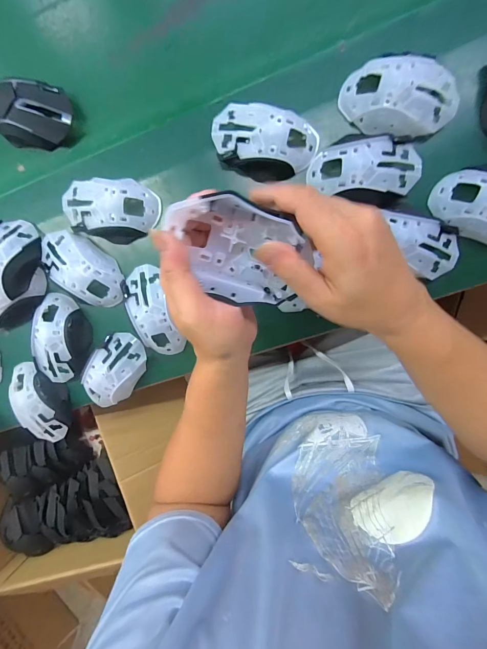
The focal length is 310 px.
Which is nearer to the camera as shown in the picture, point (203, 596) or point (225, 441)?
point (203, 596)

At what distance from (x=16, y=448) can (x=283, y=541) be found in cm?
63.2

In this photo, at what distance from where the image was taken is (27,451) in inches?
24.77

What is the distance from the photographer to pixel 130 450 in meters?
0.536

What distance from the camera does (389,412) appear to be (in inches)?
16.04

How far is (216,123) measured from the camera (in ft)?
1.143

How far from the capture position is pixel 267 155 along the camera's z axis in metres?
0.338

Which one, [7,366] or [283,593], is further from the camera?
[7,366]

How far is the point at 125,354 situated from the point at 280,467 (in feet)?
0.767

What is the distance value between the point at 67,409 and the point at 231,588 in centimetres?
32.7

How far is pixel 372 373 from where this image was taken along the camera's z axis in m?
0.444

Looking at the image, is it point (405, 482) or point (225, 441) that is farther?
point (225, 441)

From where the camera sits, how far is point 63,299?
16.18 inches

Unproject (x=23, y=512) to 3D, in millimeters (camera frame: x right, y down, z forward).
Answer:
(-448, 384, 626)

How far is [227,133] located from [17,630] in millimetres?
1744

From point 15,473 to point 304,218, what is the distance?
0.737 meters

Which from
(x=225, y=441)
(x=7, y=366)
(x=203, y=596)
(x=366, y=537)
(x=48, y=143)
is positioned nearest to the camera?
(x=203, y=596)

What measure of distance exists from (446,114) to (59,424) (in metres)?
0.603

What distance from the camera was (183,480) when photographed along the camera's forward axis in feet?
1.107

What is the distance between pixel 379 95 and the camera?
319mm

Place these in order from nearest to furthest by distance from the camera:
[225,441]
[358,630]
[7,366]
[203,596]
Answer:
[358,630], [203,596], [225,441], [7,366]

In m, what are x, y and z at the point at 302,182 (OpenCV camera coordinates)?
(0.070, -0.168, 0.363)

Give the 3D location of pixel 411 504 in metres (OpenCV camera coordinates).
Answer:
(0.139, 0.149, 0.254)
